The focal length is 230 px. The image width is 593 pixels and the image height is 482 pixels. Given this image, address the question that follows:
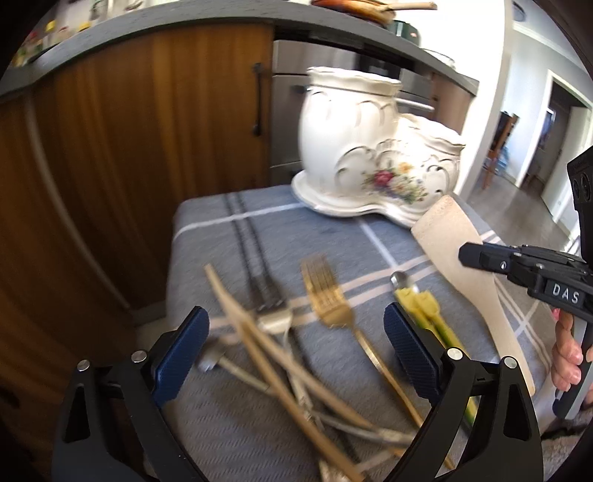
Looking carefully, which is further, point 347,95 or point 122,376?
point 347,95

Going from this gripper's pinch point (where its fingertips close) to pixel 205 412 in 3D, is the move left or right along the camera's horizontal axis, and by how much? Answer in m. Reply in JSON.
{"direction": "left", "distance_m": 0.056}

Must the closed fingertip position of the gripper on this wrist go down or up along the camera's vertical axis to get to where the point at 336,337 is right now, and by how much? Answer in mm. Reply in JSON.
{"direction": "down", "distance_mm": 31}

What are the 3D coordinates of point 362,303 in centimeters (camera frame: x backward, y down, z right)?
(-17.2, 4.7, 5.2)

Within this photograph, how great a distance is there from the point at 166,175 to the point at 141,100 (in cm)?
16.1

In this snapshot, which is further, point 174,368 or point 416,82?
point 416,82

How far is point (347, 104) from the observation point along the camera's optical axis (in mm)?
151

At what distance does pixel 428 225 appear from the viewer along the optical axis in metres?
0.168

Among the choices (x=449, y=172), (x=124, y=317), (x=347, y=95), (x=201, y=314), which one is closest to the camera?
(x=201, y=314)

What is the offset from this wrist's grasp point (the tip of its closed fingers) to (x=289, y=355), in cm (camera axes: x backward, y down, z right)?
(-0.6, 3.7, -0.4)

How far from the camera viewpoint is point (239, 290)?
0.174m

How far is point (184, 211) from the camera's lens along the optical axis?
0.795ft

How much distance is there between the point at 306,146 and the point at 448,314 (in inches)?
7.89

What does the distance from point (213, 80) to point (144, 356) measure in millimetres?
414

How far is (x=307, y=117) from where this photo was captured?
179 mm

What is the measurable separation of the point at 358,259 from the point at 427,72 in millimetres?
790

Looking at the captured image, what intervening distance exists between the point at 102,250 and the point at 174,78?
1.265ft

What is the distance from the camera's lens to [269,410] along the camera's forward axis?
0.365 feet

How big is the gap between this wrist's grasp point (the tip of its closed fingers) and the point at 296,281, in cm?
5.4

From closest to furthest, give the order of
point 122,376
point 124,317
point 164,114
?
point 122,376, point 164,114, point 124,317

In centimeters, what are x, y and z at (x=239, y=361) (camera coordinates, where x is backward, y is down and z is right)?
(-13.4, 7.7, -3.7)

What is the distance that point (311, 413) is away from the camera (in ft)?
0.352

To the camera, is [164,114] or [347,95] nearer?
[347,95]

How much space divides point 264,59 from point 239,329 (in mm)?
434

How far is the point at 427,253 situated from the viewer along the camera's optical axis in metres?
0.171

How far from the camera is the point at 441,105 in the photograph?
0.626m

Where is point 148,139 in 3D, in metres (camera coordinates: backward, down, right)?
(-0.309, -0.186, -0.261)
